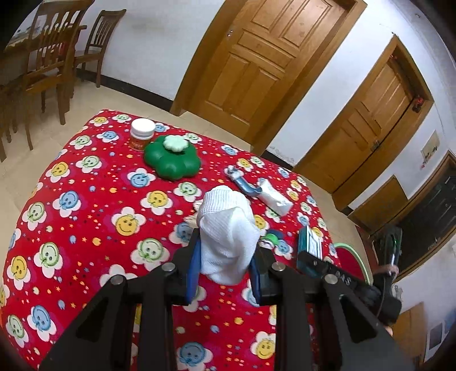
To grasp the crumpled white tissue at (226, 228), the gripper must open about four centimetres.
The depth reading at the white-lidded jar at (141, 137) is twenty-four centimetres.
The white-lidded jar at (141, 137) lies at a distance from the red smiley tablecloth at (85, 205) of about fourteen centimetres.
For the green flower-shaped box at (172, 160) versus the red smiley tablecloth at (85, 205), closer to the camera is the red smiley tablecloth.
